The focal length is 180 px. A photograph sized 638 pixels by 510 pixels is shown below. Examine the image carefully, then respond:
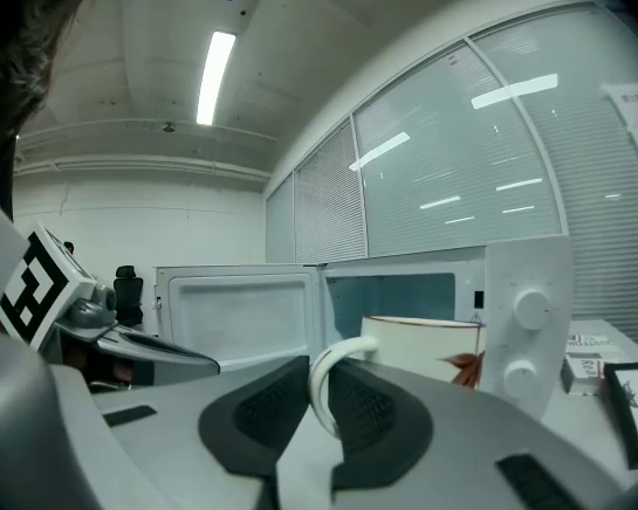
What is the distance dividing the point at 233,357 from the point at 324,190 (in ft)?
5.293

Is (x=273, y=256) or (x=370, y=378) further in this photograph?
(x=273, y=256)

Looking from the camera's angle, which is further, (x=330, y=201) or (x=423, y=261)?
(x=330, y=201)

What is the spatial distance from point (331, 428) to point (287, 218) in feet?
7.762

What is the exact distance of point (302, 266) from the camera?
402mm

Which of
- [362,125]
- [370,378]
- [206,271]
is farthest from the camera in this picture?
[362,125]

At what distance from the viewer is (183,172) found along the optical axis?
255.7 cm

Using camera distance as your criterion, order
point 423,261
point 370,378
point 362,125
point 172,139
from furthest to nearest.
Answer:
point 172,139
point 362,125
point 423,261
point 370,378

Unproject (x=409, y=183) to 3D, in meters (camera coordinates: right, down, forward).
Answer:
(0.530, -0.432, 0.955)

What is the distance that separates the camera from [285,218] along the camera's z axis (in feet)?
7.829

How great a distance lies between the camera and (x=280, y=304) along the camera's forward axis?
37.4 cm

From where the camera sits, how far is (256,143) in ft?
8.924

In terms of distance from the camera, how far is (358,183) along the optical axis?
1302 millimetres

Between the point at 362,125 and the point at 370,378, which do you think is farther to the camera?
the point at 362,125

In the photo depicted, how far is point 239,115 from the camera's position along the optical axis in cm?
238.3

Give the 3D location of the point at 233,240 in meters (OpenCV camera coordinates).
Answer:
(-1.455, -0.265, 2.857)

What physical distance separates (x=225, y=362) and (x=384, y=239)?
3.465 ft

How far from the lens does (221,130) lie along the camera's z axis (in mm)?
2282

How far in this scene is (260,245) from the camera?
3.058 metres

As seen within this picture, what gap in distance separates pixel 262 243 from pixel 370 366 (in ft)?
10.426

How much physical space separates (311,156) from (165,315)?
2.052 meters

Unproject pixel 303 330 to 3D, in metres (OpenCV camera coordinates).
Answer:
(-0.036, 0.177, 0.391)

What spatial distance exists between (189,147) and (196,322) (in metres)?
3.486
